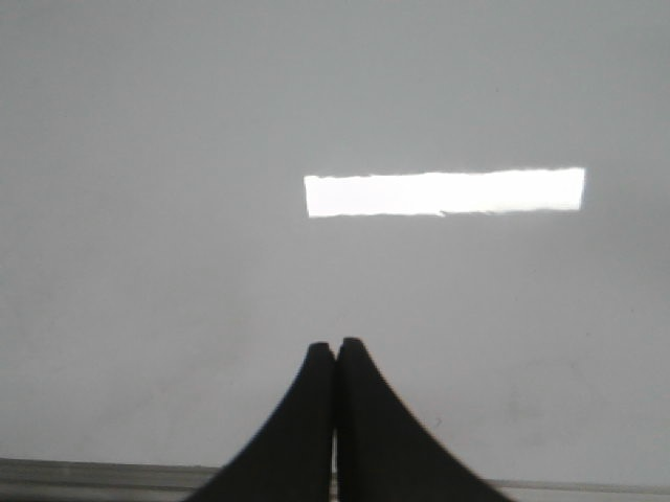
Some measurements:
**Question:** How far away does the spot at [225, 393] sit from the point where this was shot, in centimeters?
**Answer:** Approximately 27 centimeters

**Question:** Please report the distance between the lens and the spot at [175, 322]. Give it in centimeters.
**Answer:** Approximately 28 centimeters

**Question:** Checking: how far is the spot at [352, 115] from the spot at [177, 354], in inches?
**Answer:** Approximately 7 inches

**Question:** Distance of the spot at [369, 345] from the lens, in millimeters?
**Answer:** Approximately 268 millimeters

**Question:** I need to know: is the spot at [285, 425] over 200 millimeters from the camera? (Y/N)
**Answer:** N

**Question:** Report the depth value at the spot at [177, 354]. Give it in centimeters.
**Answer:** Approximately 28 centimeters

